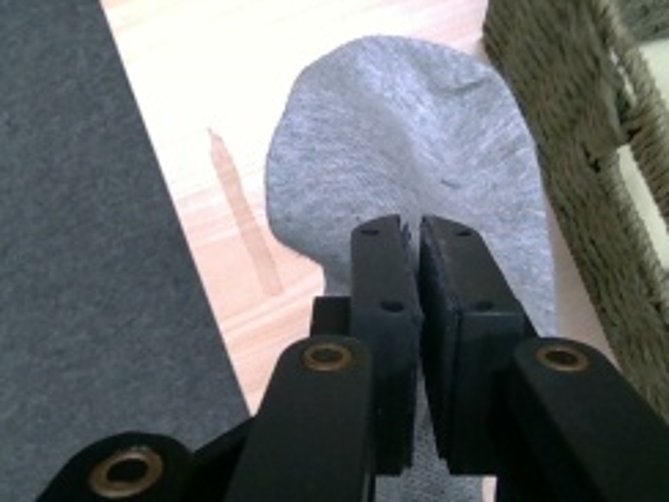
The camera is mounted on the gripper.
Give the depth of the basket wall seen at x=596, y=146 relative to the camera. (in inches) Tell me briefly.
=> 8.0 inches from the camera.
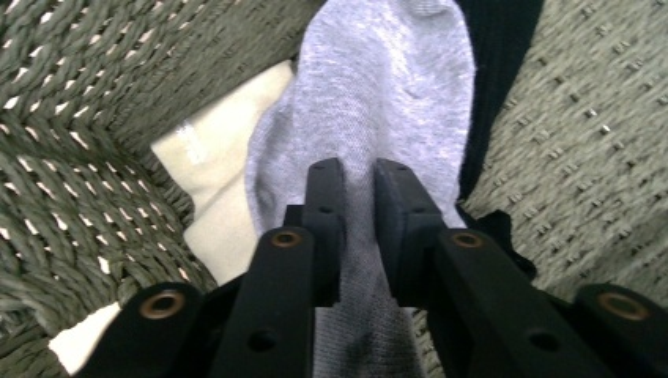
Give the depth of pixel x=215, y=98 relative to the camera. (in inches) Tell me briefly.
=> 6.8 inches from the camera.
